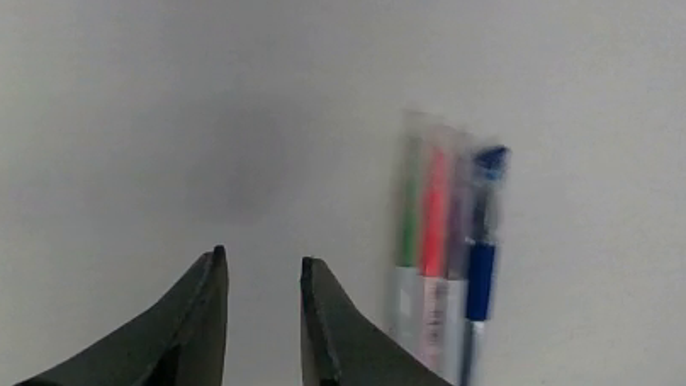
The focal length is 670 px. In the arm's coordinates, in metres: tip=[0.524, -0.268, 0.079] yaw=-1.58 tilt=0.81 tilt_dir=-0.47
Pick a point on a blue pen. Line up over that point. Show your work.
Blue pen: pixel (491, 160)
Where the gripper would land: (193, 219)
Offset right in the image ≈ 0.106 m
Offset up in the image ≈ 0.014 m
Image right, in the arm's axes = (cos(yaw), sin(yaw)) = (cos(-1.58), sin(-1.58)) = (-0.009, -1.000)
Image up, in the arm's axes = (-sin(yaw), cos(yaw)) = (1.000, -0.009)
Move = offset right * image right + offset up * image up = 0.106 * (-0.009, -1.000) + 0.014 * (1.000, -0.009) = (0.013, -0.106) m
New position = tip + move = (0.524, -0.268) + (0.013, -0.106) = (0.537, -0.374) m
Distance to move = sqrt(0.013^2 + (-0.106)^2) = 0.107 m
Lined up already (within 0.02 m)? 0.107 >= 0.02, so no
